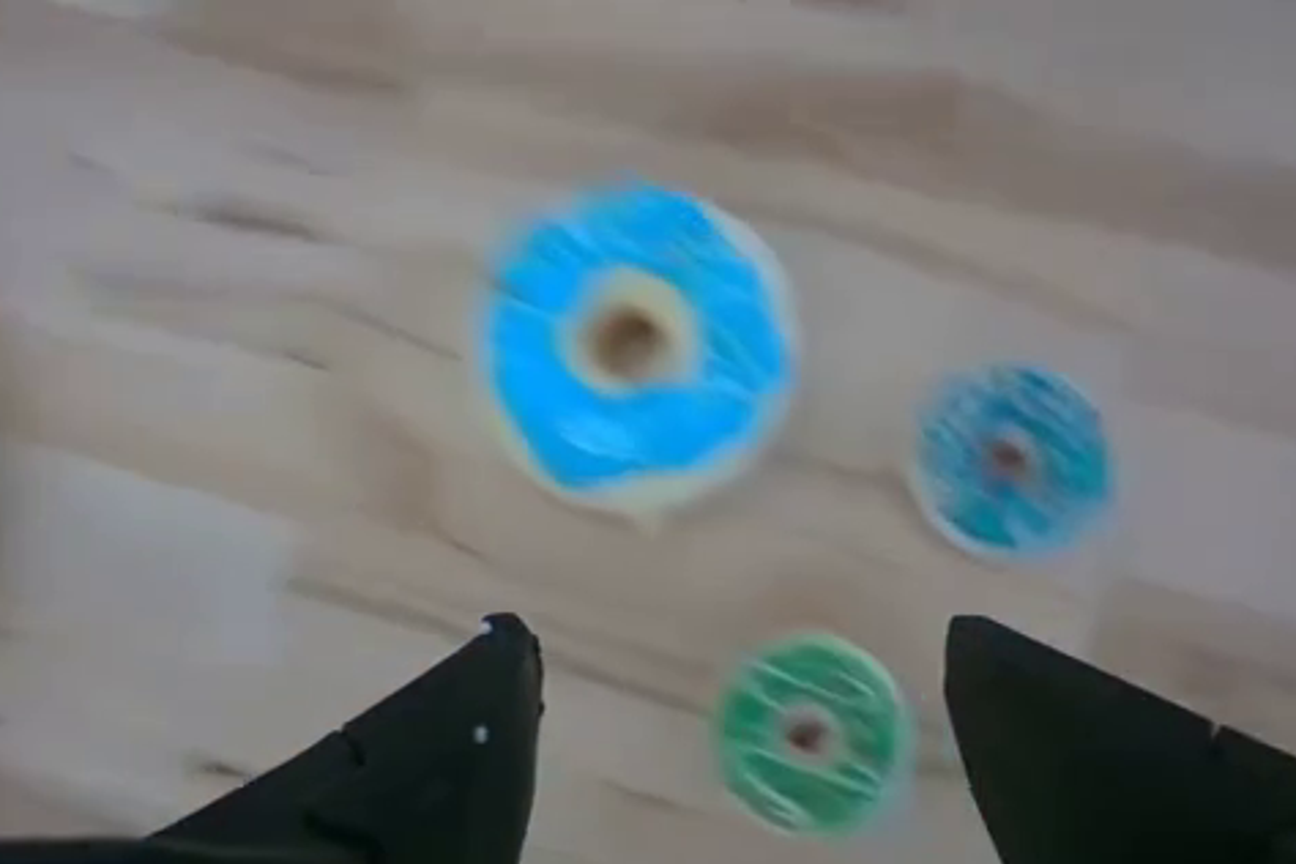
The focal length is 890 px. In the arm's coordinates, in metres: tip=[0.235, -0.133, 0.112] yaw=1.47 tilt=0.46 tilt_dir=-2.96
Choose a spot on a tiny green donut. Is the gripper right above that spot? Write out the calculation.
Tiny green donut: pixel (813, 736)
Going straight down, the gripper lands at: (765, 608)
Gap right in the image ≈ 0.012 m
Gap up in the image ≈ -0.031 m
Image right, in the arm's axes = (cos(yaw), sin(yaw)) = (cos(1.47), sin(1.47)) = (0.101, 0.995)
Image up, in the arm's axes = (-sin(yaw), cos(yaw)) = (-0.995, 0.101)
Move = gap right × image right + gap up × image up = 0.012 × (0.101, 0.995) + (-0.031) × (-0.995, 0.101) = (0.032, 0.009) m
Goal = tip + move = (0.235, -0.133) + (0.032, 0.009) = (0.267, -0.124) m
Distance to move = √(0.032² + 0.009²) = 0.033 m
Lined up (within 0.02 m)? 0.033 ≥ 0.02, so no
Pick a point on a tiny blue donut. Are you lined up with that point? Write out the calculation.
Tiny blue donut: pixel (638, 351)
Going straight down, the gripper lands at: (765, 608)
Gap right in the image ≈ -0.031 m
Gap up in the image ≈ 0.064 m
Image right, in the arm's axes = (cos(yaw), sin(yaw)) = (cos(1.47), sin(1.47)) = (0.101, 0.995)
Image up, in the arm's axes = (-sin(yaw), cos(yaw)) = (-0.995, 0.101)
Move = gap right × image right + gap up × image up = -0.031 × (0.101, 0.995) + 0.064 × (-0.995, 0.101) = (-0.067, -0.024) m
Goal = tip + move = (0.235, -0.133) + (-0.067, -0.024) = (0.168, -0.157) m
Distance to move = √((-0.067)² + (-0.024)²) = 0.071 m
Lined up (within 0.02 m)? 0.071 ≥ 0.02, so no
